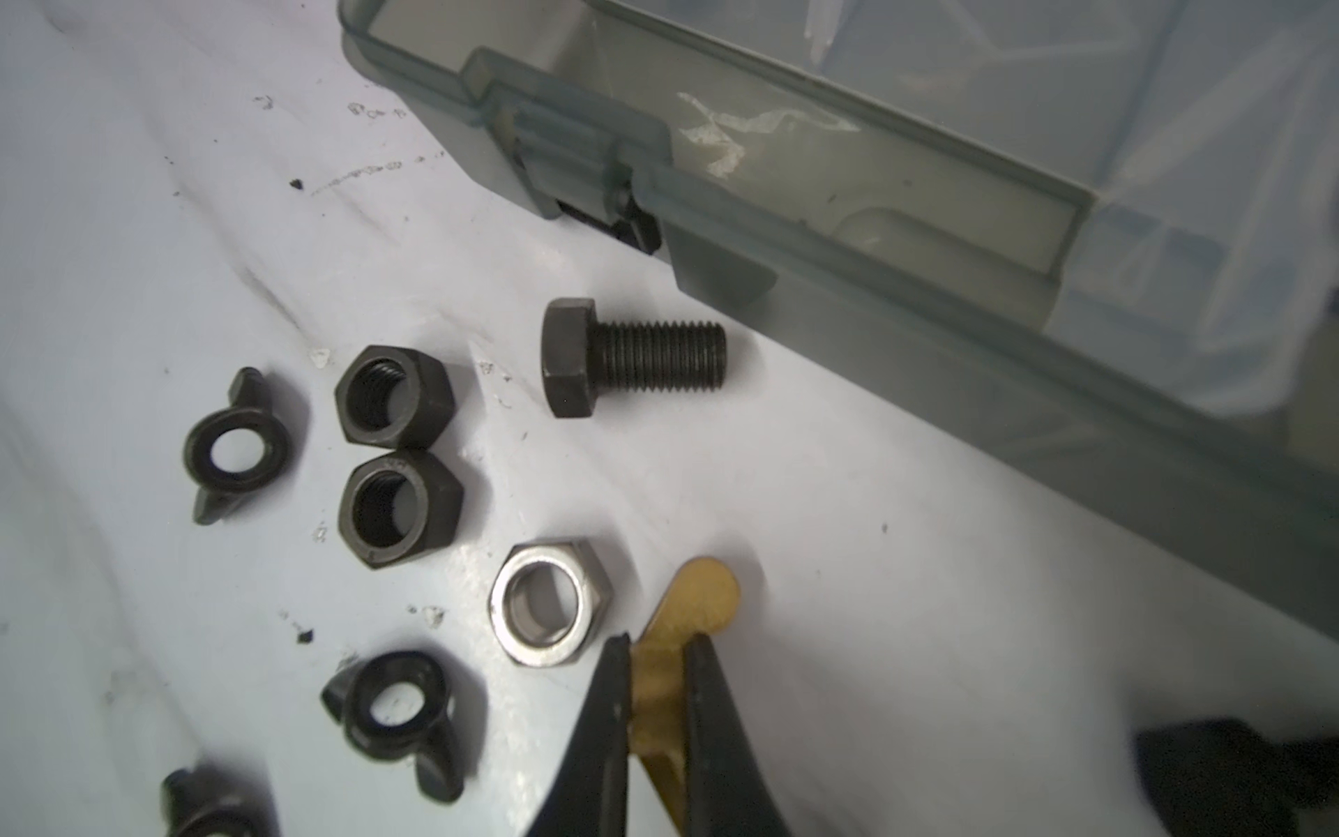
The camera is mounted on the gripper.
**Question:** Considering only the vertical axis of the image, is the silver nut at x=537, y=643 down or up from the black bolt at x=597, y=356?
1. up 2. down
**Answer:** 2

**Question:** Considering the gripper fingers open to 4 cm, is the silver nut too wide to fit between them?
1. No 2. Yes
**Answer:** 1

